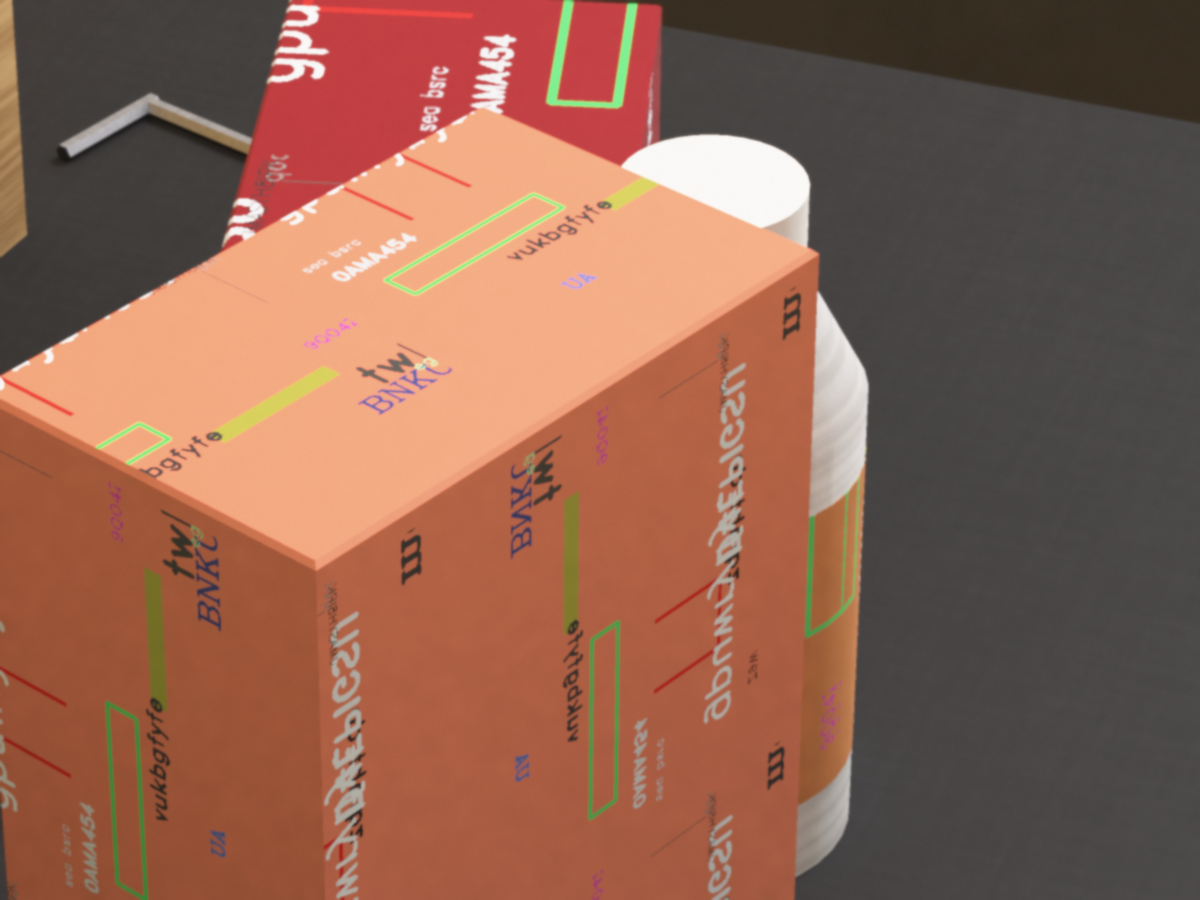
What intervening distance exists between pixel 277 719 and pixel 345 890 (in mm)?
28

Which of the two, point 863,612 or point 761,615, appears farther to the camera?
point 863,612

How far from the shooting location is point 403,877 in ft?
2.173

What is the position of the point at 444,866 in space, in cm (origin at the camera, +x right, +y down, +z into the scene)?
(-2.1, 5.6, 66.9)

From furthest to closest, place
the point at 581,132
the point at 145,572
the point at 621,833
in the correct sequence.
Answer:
the point at 581,132 → the point at 621,833 → the point at 145,572

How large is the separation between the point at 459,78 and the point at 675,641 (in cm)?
22.6

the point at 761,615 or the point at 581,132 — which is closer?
the point at 761,615

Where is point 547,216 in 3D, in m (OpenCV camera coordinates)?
(-0.007, -0.033, 0.692)

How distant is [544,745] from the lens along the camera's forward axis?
0.677 m

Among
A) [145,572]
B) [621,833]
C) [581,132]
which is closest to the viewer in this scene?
[145,572]

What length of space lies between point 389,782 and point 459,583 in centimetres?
2.8

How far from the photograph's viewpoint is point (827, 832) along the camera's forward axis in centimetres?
82.0

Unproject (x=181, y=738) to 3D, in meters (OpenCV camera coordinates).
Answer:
(-0.056, 0.038, 0.656)

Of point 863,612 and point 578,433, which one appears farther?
point 863,612

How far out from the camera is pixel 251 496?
63.3cm

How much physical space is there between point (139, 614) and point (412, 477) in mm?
43

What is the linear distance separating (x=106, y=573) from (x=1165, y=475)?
31.7 cm

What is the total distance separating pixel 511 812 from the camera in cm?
67.7

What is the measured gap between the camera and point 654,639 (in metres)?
0.690

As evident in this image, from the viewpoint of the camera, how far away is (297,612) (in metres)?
0.627

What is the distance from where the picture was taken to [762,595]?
2.323 feet

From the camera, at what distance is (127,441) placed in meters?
0.643

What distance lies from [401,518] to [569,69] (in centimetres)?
28.0
